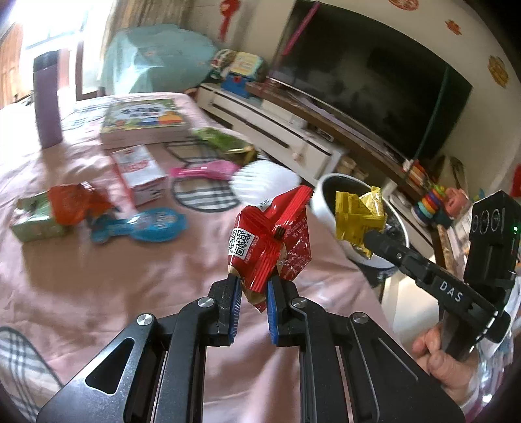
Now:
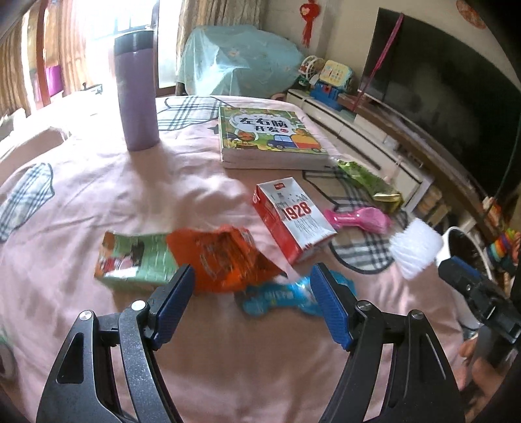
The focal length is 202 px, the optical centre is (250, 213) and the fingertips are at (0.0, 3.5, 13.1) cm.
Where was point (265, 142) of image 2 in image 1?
[133, 124]
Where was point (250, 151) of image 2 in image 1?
[119, 133]
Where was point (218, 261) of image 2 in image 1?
[74, 202]
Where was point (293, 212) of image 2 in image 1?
[134, 167]
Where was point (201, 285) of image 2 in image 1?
[61, 219]
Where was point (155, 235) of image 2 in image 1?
[43, 194]
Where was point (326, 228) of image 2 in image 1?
[157, 174]
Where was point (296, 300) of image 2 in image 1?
[127, 229]
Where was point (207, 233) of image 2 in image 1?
[68, 185]
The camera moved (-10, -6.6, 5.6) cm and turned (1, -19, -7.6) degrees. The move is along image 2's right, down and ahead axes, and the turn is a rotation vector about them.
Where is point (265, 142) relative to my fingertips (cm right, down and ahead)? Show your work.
In image 1: (133, 124)
Lens distortion: too large to triangulate
Estimated depth ≈ 27.4 cm
Right of the camera ≈ 2.1 cm
Down from the camera ≈ -10.1 cm
Offset = (right, down, depth) - fingertips = (2.1, -10.1, 27.4) - (0.0, 3.5, 13.1) = (2.1, -13.6, 14.3) cm
Between the fingers? no
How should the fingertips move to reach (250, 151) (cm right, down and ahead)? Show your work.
In image 1: (119, 133)
Lens distortion: too large to triangulate
Estimated depth ≈ 25.7 cm
Right of the camera ≈ 0.0 cm
Down from the camera ≈ -8.2 cm
Offset = (right, down, depth) - fingertips = (0.0, -8.2, 25.7) - (0.0, 3.5, 13.1) = (0.0, -11.7, 12.6) cm
Between the fingers? no
